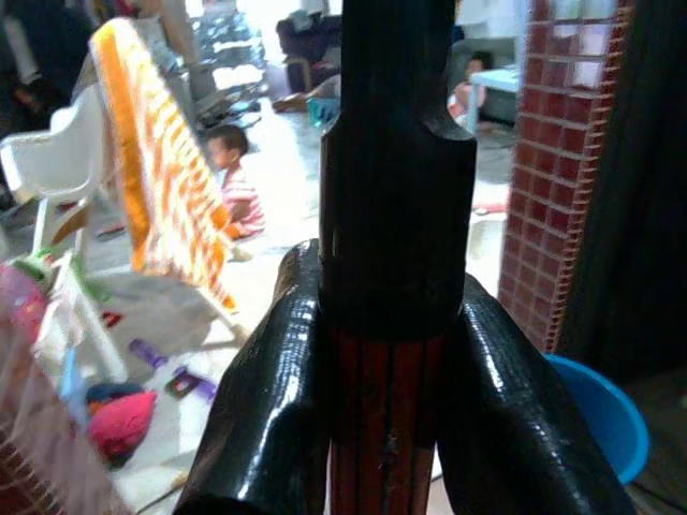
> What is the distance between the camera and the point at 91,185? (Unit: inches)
41.1
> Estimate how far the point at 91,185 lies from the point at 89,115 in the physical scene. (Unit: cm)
16.1
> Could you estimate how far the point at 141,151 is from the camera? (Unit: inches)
41.4
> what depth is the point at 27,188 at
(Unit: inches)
40.2
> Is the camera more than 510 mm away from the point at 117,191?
yes
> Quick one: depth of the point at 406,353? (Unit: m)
0.066
